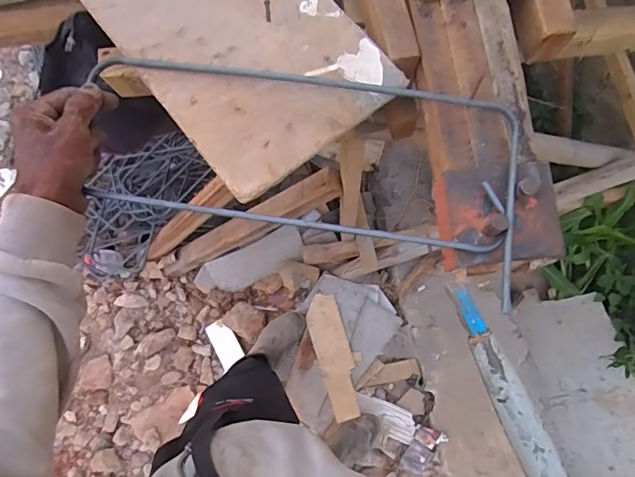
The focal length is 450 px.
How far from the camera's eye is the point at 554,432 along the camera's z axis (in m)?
1.251

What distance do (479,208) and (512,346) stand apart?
1.047m

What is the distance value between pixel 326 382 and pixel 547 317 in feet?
3.091

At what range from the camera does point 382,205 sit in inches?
59.32

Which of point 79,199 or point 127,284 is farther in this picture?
point 127,284

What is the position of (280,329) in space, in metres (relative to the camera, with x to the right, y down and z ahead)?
(-0.104, 0.264, 1.324)

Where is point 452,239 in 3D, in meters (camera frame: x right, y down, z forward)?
(0.123, 0.001, 0.405)

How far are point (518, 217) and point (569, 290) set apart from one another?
147.0 centimetres

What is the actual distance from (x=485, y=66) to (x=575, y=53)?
0.190 metres

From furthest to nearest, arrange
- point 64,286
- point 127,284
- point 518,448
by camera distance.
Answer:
1. point 127,284
2. point 64,286
3. point 518,448

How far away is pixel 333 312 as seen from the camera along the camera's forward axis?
136.6 cm

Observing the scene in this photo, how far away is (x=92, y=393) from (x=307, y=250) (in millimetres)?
735

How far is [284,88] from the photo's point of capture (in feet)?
1.484

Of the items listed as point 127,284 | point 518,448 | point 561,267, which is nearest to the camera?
point 518,448

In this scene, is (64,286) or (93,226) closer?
(64,286)

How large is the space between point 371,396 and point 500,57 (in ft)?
3.563

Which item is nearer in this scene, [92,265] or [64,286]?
[64,286]

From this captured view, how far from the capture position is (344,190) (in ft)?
3.412

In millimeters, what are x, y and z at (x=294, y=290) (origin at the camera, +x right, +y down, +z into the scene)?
(-68, 156, 1386)

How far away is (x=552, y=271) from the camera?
1.624 meters

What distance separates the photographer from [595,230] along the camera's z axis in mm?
1430

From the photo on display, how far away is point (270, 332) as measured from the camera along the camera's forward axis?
1.340 meters

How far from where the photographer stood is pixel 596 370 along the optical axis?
1.530m
